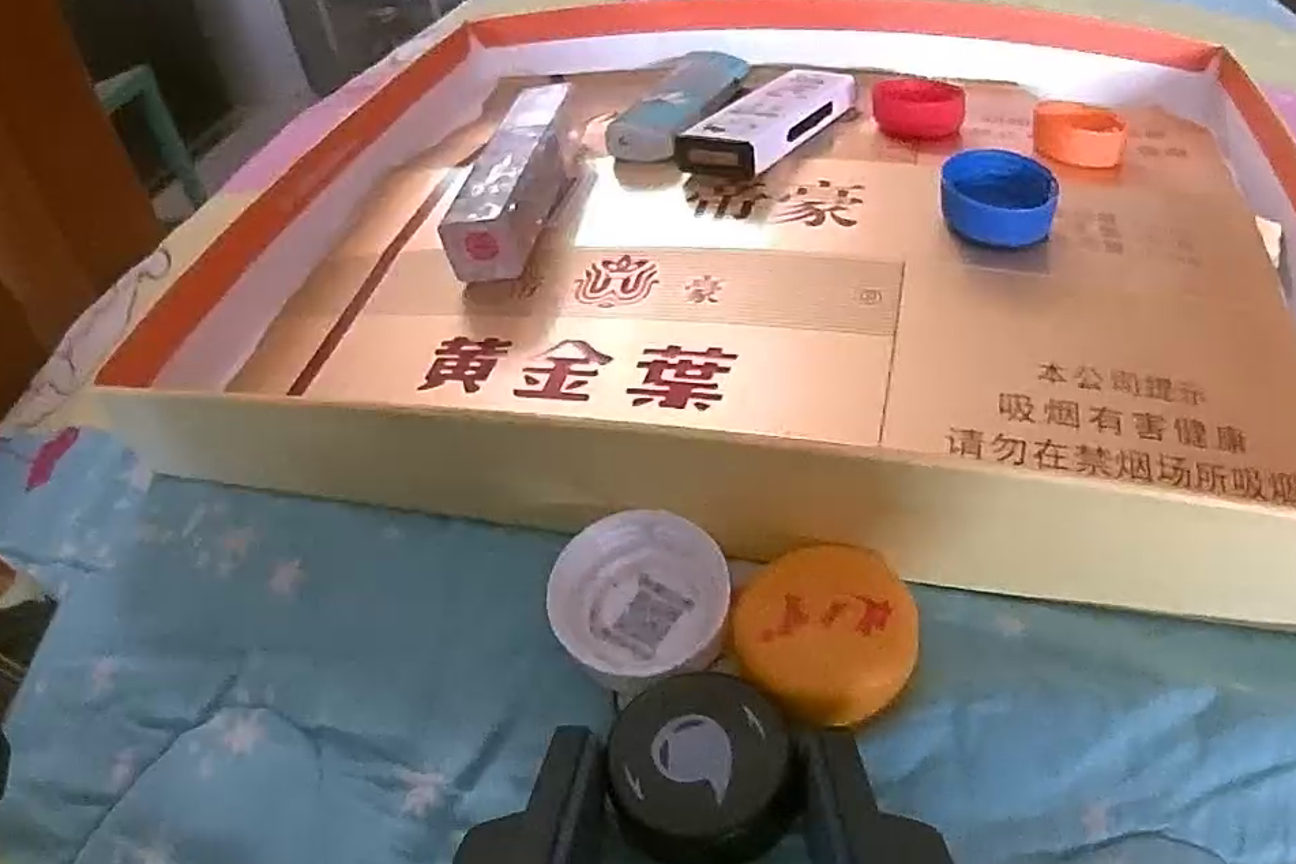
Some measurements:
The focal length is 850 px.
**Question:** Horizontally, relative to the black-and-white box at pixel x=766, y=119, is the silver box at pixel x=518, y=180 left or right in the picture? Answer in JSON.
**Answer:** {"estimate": "left"}

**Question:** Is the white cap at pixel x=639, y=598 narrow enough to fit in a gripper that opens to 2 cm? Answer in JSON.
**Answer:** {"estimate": false}

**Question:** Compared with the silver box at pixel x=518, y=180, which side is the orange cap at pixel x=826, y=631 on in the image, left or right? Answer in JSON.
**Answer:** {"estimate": "right"}

